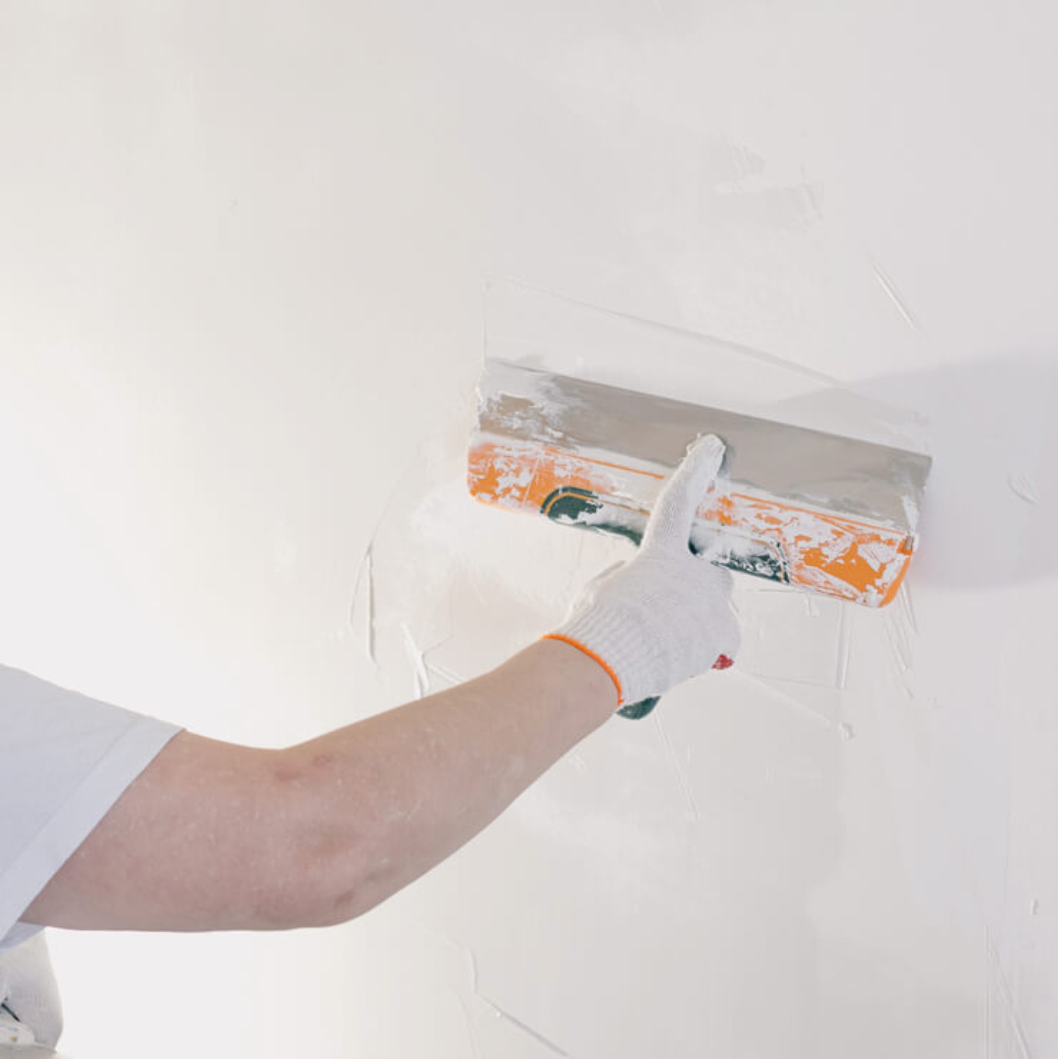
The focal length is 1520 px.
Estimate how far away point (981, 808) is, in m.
0.990
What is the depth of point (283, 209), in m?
1.182
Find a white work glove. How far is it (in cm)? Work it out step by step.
Pixel: (659, 595)
Endpoints: (622, 703), (714, 435)
Apparent span = √((714 - 622)² + (703 - 435)²) = 283 px
Physical span ≈ 18.4 cm
Depth = focal length × physical span / apparent span = 1520 × 18.4 / 283 = 98.8 cm
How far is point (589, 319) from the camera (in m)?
1.068
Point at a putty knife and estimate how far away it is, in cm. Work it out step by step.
Pixel: (747, 508)
Endpoints: (476, 426), (914, 533)
Apparent span = √((914 - 476)² + (533 - 426)²) = 451 px
Physical span ≈ 30.2 cm
Depth = focal length × physical span / apparent span = 1520 × 30.2 / 451 = 101.8 cm
